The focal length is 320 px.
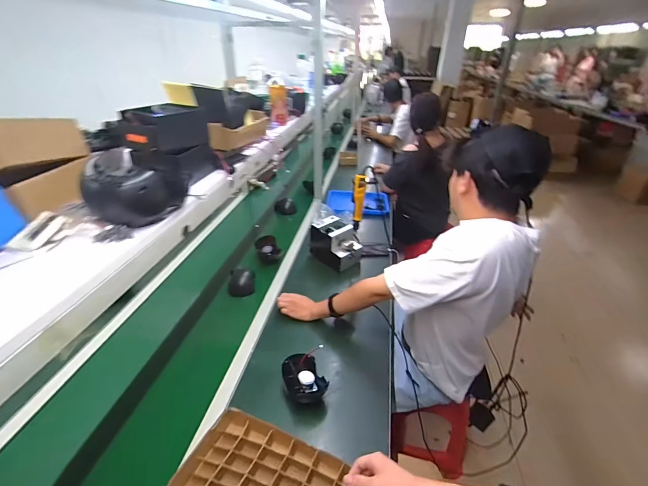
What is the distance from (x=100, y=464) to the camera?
0.678m

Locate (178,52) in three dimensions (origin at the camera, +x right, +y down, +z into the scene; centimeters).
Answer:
(-67.1, -87.9, 148.7)

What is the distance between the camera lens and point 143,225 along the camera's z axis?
1.761ft

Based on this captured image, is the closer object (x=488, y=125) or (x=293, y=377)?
(x=293, y=377)

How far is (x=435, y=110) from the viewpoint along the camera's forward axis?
180.0 centimetres

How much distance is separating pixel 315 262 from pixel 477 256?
71.9 cm

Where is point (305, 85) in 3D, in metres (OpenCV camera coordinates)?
(-0.088, -0.755, 1.539)

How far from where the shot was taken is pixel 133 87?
144.9cm

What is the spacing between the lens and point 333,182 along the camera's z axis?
2644 mm

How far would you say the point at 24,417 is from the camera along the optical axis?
0.763 meters

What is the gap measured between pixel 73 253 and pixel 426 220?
177.8 cm

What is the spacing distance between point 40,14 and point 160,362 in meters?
1.186

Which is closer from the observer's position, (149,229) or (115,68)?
(149,229)

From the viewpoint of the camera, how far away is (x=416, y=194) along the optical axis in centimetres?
191.2

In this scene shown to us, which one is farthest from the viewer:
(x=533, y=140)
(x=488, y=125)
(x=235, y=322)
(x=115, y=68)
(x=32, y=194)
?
(x=115, y=68)

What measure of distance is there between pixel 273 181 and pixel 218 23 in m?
1.022

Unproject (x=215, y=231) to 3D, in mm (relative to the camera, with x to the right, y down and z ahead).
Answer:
(-544, -56, 1618)

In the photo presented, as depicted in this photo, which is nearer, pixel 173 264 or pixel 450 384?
pixel 450 384

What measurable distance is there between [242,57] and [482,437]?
2.015 meters

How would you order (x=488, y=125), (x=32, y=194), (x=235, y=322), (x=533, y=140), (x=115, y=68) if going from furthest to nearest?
(x=115, y=68), (x=235, y=322), (x=488, y=125), (x=533, y=140), (x=32, y=194)

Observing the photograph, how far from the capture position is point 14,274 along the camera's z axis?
0.434 m

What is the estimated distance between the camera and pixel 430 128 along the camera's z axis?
5.866 ft

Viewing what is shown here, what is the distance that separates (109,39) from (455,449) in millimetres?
2122
